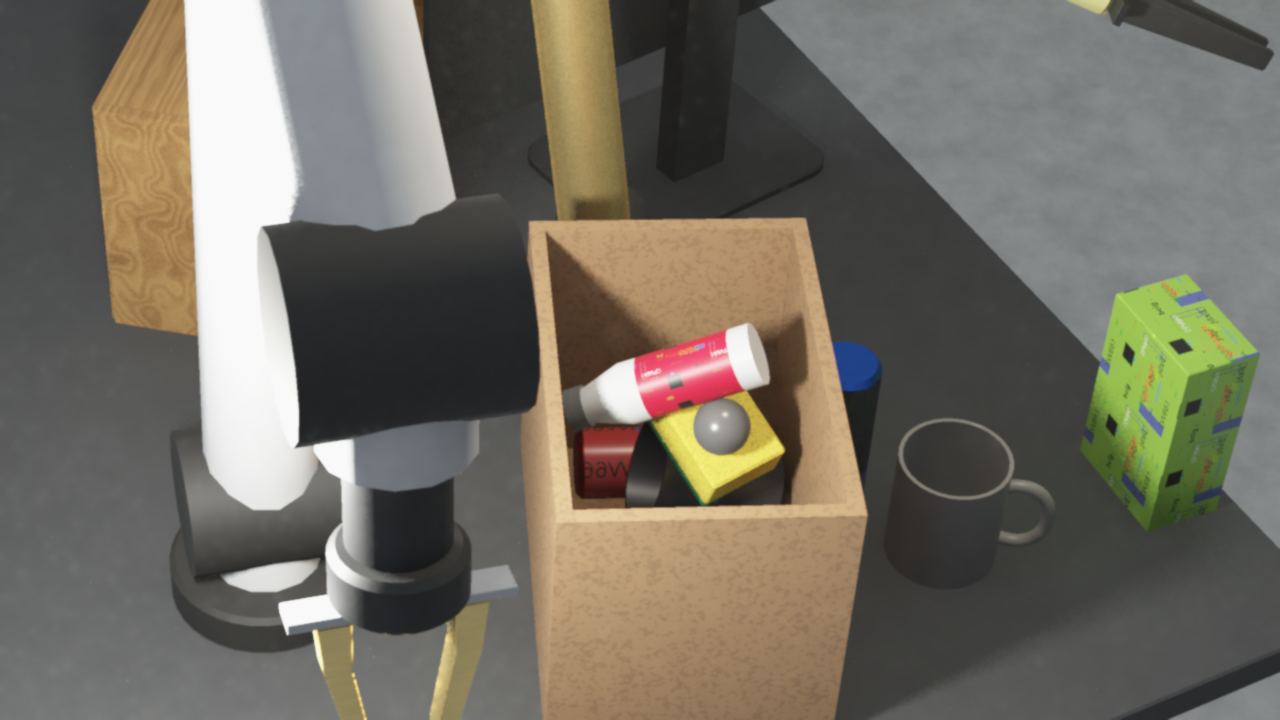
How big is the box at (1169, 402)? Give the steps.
Physical size ≈ 18.7 cm
Edge pixels: (1141, 524), (1196, 286)
Apparent size = √((1196 - 1141)² + (524 - 286)²) = 244 px
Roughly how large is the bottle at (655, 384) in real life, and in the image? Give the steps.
Physical size ≈ 14.5 cm
Edge pixels: (564, 412), (763, 352)
Apparent size = √((763 - 564)² + (412 - 352)²) = 208 px
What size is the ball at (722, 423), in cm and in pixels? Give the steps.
Physical size ≈ 3.9 cm
Edge pixels: (722, 398), (722, 455)
Apparent size = 455 - 398 = 57 px
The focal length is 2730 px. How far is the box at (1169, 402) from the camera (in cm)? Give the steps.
Depth = focal length × physical size / apparent size = 2730 × 18.7 / 244 = 209.2 cm
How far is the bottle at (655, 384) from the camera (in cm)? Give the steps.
Depth = focal length × physical size / apparent size = 2730 × 14.5 / 208 = 190.3 cm
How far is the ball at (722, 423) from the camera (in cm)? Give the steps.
Depth = focal length × physical size / apparent size = 2730 × 3.9 / 57 = 186.8 cm
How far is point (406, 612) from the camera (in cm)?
133.3
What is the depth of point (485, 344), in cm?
124.1
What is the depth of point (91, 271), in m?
2.217
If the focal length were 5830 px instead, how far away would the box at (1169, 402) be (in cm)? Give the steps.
Depth = focal length × physical size / apparent size = 5830 × 18.7 / 244 = 446.8 cm
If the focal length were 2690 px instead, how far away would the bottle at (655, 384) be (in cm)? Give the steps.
Depth = focal length × physical size / apparent size = 2690 × 14.5 / 208 = 187.5 cm
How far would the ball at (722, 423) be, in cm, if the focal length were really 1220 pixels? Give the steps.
Depth = focal length × physical size / apparent size = 1220 × 3.9 / 57 = 83.5 cm
